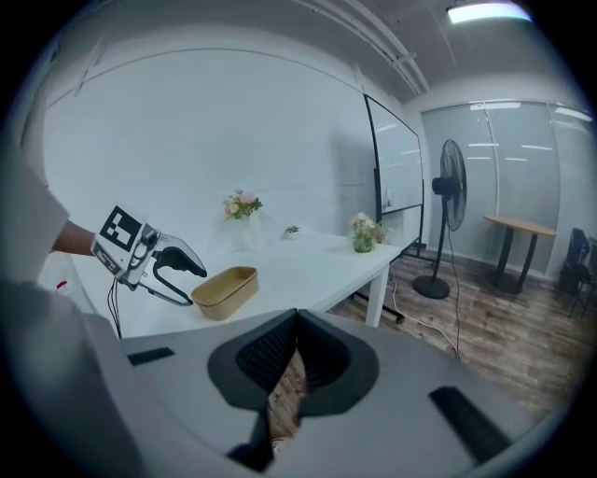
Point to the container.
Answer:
(224, 291)

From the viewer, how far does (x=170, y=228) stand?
556 millimetres

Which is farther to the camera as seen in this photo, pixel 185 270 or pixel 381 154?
pixel 381 154

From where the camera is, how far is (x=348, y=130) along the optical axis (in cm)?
102.3

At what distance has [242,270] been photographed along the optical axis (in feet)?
1.303

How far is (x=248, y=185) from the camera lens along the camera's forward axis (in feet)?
2.387

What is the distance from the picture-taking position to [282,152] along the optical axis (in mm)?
786

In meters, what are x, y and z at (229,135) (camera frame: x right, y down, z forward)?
(-0.395, -0.569, 0.615)

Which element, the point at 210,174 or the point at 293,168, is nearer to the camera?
the point at 210,174

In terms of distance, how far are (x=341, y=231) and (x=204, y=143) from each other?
1.118 meters

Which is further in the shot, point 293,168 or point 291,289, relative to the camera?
point 293,168

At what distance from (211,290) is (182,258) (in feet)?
0.495

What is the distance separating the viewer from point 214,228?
26.50 inches

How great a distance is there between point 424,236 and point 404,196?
1.607 meters

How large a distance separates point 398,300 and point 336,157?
1.413 meters

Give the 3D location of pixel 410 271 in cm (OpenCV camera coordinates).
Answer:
(143.4, 40.8, 155.0)

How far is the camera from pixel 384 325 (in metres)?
0.926

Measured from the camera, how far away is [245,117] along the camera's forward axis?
2.069 feet
